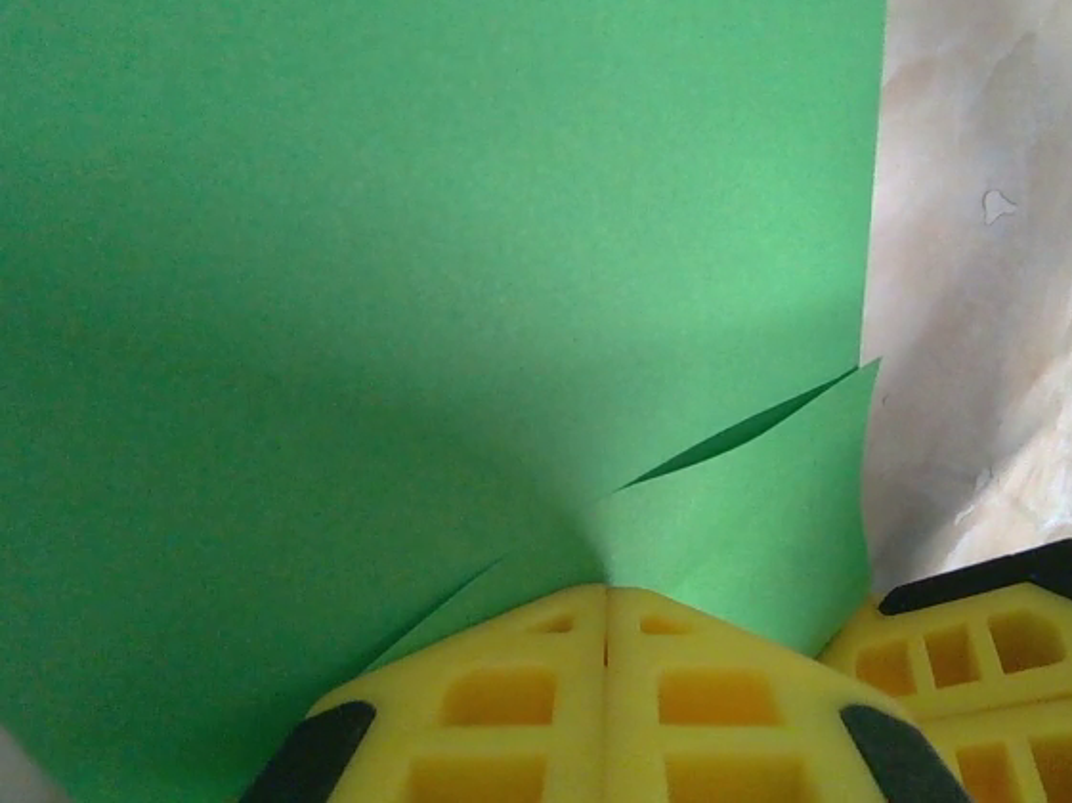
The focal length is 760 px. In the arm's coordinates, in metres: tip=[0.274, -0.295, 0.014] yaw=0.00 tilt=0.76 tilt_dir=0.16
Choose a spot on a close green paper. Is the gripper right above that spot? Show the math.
Close green paper: pixel (427, 205)
Spot straight below the gripper: (601, 622)
Error right in the picture ≈ -0.020 m
Error up in the picture ≈ 0.054 m
Picture right, in the arm's axes = (cos(yaw), sin(yaw)) = (cos(0.00), sin(0.00)) = (1.000, 0.000)
Picture up, in the arm's axes = (-sin(yaw), cos(yaw)) = (0.000, 1.000)
Move = error right × picture right + error up × picture up = -0.020 × (1.000, 0.000) + 0.054 × (0.000, 1.000) = (-0.020, 0.054) m
Target = tip + move = (0.274, -0.295) + (-0.020, 0.054) = (0.254, -0.241) m
Length of the move = √((-0.020)² + 0.054²) = 0.058 m
Lined up (within 0.02 m)? 0.058 ≥ 0.02, so no
